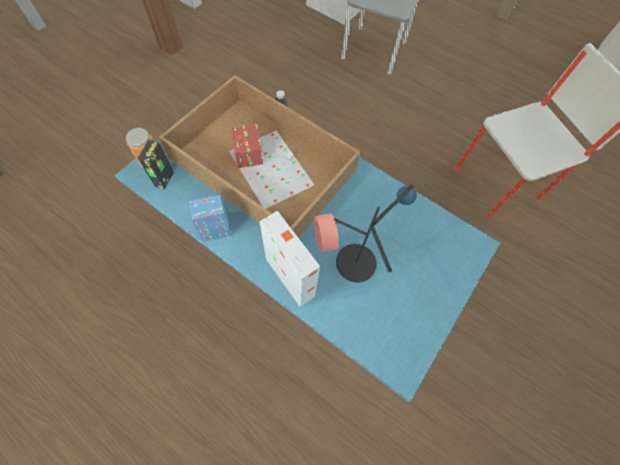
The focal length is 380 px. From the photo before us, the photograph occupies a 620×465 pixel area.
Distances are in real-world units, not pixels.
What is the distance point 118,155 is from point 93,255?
706 mm

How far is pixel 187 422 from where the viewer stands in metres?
1.840

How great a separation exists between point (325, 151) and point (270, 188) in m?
0.264

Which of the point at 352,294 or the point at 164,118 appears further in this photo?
the point at 164,118

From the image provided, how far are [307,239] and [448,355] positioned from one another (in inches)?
46.60

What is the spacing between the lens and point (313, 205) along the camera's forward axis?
1.257 metres

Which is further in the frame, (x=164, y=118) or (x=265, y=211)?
(x=164, y=118)

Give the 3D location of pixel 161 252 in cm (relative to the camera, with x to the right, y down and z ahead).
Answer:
(-86.1, 11.6, 220.7)

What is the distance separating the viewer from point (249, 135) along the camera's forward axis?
1397 mm

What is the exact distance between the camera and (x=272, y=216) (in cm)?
104.6

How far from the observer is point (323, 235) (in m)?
1.089

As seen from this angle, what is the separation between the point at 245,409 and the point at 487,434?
1181 mm

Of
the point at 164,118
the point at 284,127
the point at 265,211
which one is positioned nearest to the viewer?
the point at 265,211

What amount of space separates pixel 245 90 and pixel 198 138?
0.876 ft

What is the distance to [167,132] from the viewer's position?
1362 mm

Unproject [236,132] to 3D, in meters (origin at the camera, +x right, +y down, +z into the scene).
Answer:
(-0.272, -0.369, 1.401)

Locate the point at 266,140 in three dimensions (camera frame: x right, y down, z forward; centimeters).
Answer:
(-17.2, -36.7, 151.0)

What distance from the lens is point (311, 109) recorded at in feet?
8.925

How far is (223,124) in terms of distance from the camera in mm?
1535

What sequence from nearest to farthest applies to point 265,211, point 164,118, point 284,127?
point 265,211 → point 284,127 → point 164,118

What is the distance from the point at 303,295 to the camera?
1132 millimetres

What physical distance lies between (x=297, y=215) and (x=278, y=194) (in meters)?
0.110
